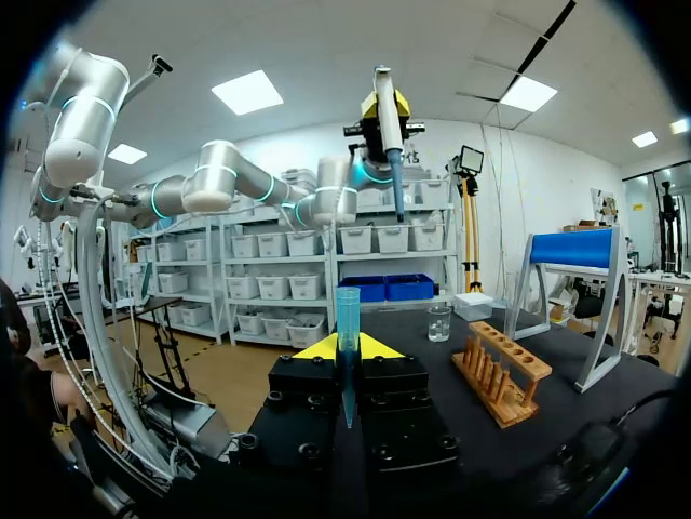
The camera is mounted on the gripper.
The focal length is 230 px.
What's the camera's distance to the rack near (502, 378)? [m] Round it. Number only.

0.2

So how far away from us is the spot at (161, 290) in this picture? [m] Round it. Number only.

2.3

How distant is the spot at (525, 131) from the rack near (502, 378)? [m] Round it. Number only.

3.7

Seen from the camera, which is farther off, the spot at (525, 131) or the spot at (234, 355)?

spot at (525, 131)

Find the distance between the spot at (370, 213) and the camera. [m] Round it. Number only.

2.3

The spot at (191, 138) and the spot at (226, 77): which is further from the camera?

spot at (191, 138)

